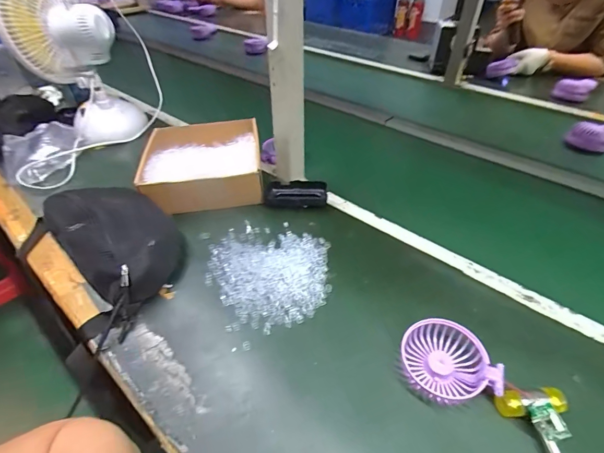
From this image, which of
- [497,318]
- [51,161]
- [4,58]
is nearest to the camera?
[497,318]

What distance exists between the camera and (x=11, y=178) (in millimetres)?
697

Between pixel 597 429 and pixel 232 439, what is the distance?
1.220 feet

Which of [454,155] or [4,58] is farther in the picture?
[4,58]

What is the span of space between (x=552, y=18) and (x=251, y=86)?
1.065m

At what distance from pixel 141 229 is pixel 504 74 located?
1.246 metres

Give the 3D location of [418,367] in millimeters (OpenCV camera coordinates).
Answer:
(131, 159, 387)

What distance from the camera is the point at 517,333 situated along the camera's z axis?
42.6 centimetres

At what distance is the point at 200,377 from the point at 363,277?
247mm

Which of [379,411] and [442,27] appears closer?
[379,411]

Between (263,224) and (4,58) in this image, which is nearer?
(263,224)

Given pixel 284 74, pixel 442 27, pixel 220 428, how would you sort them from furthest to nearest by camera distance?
1. pixel 442 27
2. pixel 284 74
3. pixel 220 428

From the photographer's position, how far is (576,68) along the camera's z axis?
1143 millimetres

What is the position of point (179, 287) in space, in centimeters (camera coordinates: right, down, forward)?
(-17.4, 8.8, 49.6)

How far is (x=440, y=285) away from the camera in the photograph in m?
0.478

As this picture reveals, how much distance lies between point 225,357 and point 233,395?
47mm

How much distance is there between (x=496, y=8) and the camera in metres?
1.121

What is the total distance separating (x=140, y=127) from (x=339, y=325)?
2.267 feet

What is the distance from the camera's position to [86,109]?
0.818m

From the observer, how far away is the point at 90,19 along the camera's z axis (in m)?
0.693

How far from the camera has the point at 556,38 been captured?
1191mm

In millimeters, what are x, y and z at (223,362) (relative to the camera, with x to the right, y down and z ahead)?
(-94, 163, 414)

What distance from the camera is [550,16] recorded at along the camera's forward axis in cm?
116.3
